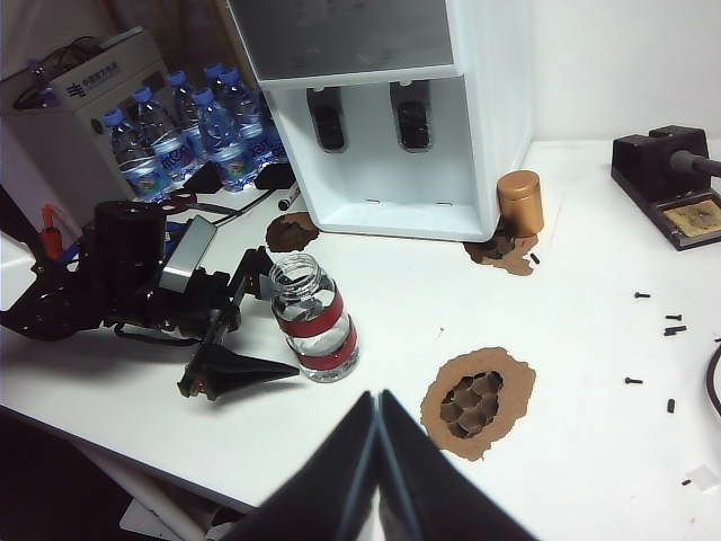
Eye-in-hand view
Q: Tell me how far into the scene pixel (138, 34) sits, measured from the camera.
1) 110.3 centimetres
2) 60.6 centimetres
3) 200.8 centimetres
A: 3
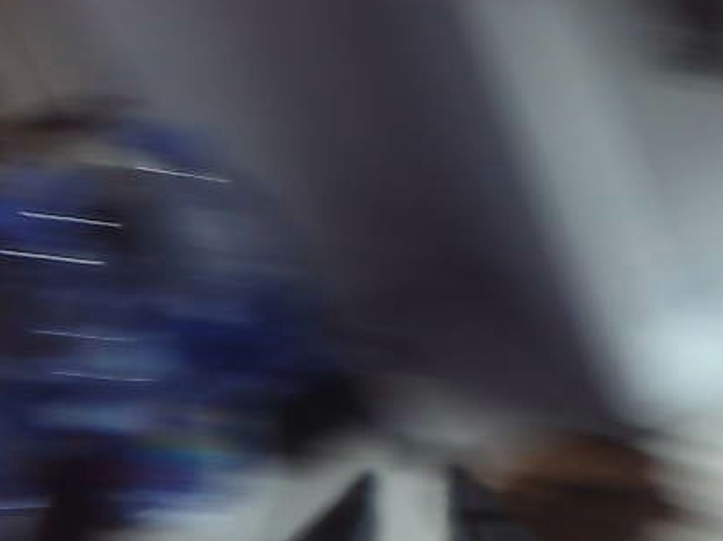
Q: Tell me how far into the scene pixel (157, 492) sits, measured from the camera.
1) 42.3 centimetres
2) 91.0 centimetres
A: 1
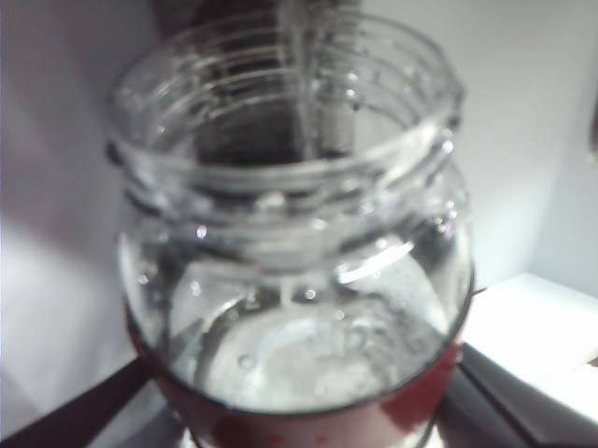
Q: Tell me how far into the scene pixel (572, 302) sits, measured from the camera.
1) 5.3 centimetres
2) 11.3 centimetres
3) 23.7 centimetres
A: 3
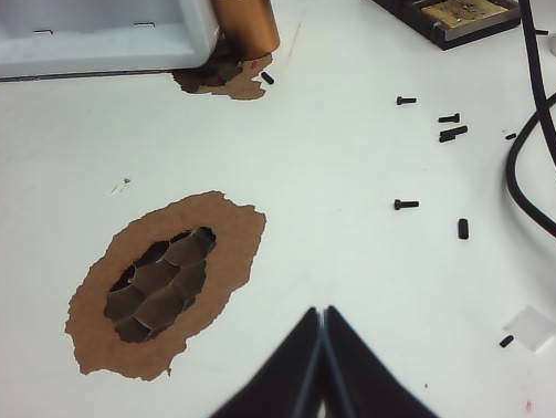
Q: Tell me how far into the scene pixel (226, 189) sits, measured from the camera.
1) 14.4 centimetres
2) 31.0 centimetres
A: 2
